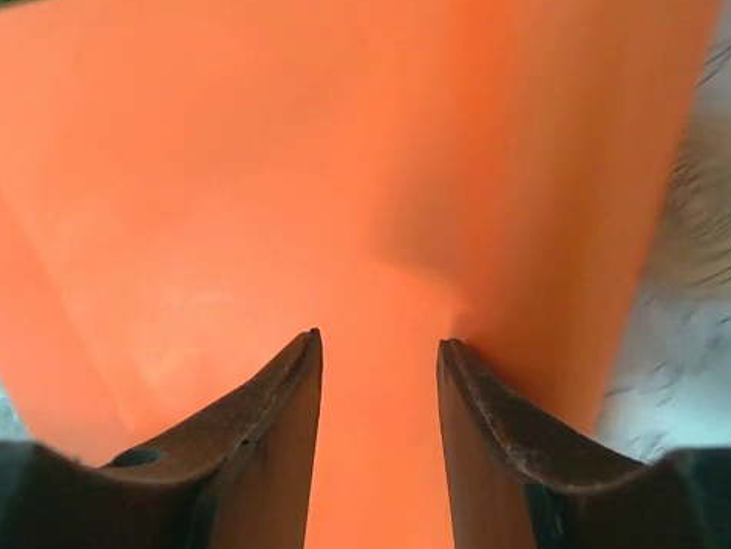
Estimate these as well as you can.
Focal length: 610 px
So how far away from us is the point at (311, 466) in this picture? 127mm.
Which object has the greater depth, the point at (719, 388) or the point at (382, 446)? The point at (382, 446).
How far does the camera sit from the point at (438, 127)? 140mm.
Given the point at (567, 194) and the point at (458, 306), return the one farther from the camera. The point at (458, 306).
